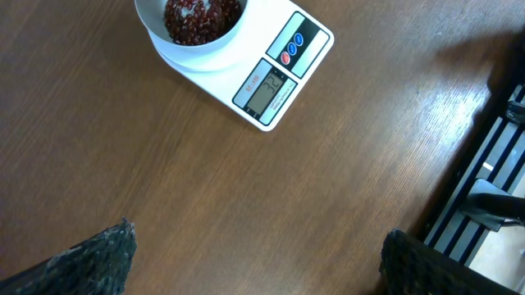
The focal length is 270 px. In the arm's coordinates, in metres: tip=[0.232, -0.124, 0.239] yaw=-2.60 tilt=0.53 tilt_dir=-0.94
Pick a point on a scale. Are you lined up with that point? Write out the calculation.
Scale: pixel (252, 70)
Where the gripper would land: (272, 187)
Gap right in the picture ≈ -0.025 m
Gap up in the picture ≈ 0.146 m
Picture right, in the arm's axes = (cos(yaw), sin(yaw)) = (cos(-2.60), sin(-2.60)) = (-0.857, -0.516)
Picture up, in the arm's axes = (-sin(yaw), cos(yaw)) = (0.516, -0.857)
Move = gap right × picture right + gap up × picture up = -0.025 × (-0.857, -0.516) + 0.146 × (0.516, -0.857) = (0.097, -0.112) m
Goal = tip + move = (0.232, -0.124) + (0.097, -0.112) = (0.329, -0.236) m
Length of the move = √(0.097² + (-0.112)²) = 0.148 m
Lined up (within 0.02 m)? 0.148 ≥ 0.02, so no
